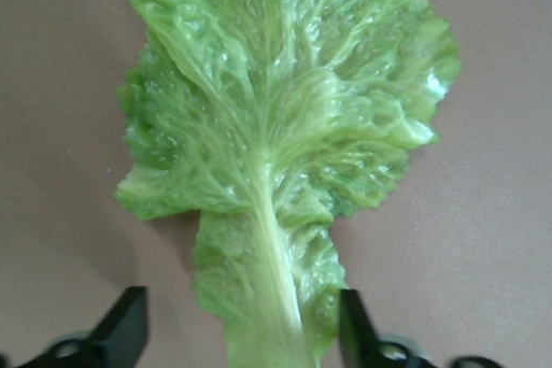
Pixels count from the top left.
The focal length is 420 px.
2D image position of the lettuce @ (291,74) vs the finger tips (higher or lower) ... higher
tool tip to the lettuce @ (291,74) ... 92 mm
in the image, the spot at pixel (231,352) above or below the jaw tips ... below
